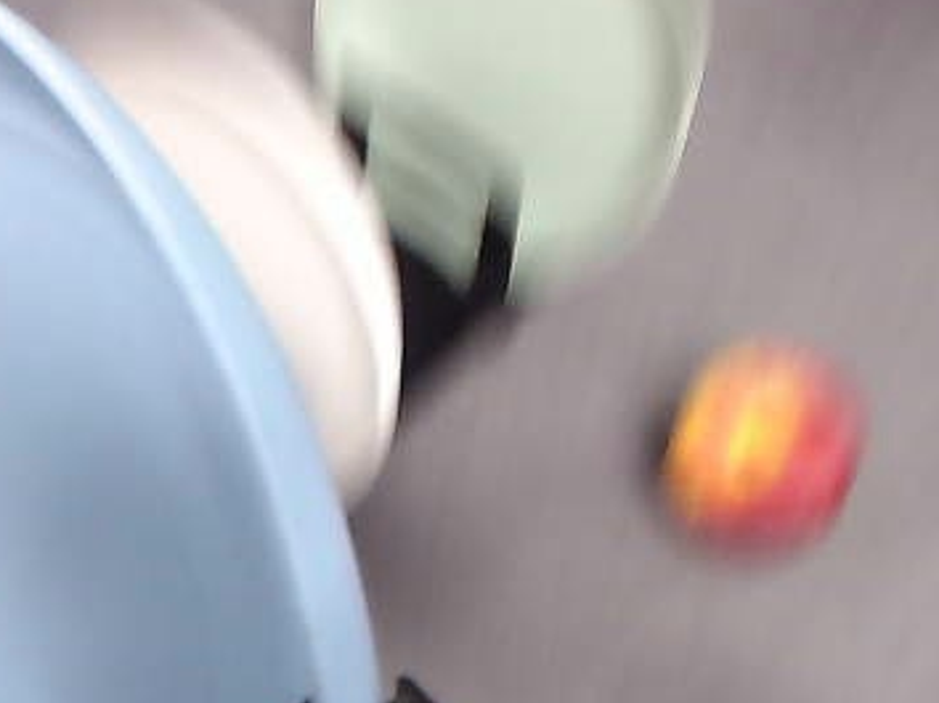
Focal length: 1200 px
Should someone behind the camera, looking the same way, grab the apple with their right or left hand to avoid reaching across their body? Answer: Right
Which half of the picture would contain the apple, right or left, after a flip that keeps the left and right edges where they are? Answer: Right
